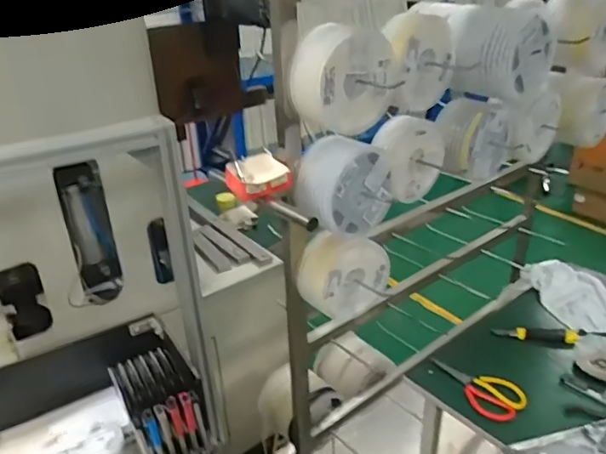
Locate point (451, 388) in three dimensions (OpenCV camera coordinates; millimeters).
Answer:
(297, 325, 1042)

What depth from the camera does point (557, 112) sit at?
51.87 inches

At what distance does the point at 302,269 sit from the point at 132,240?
1.370 feet

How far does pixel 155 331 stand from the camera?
1.032 meters

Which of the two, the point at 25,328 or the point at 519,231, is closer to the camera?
the point at 25,328

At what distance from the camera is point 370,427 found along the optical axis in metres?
1.789

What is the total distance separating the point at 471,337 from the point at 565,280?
0.362 meters

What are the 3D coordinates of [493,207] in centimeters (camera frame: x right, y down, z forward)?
(68.4, -7.2, 187.2)

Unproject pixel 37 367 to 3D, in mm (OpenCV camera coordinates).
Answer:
(-517, 274, 1014)

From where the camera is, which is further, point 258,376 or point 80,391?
point 258,376

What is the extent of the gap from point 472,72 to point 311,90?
0.408 metres

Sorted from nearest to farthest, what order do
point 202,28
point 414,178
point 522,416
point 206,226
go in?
point 522,416, point 414,178, point 202,28, point 206,226

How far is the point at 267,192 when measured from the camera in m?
0.903

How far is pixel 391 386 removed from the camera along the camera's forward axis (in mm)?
1481

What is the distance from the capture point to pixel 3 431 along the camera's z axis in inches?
38.68

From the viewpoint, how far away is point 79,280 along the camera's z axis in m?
1.136

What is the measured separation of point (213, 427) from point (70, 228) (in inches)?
20.73

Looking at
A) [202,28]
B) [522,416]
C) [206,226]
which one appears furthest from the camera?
[206,226]

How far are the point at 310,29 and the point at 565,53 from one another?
0.911 meters

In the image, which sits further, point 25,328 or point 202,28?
point 202,28

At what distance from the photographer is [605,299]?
1290 mm

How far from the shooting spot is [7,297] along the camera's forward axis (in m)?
1.145

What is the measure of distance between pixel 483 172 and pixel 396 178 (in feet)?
0.974
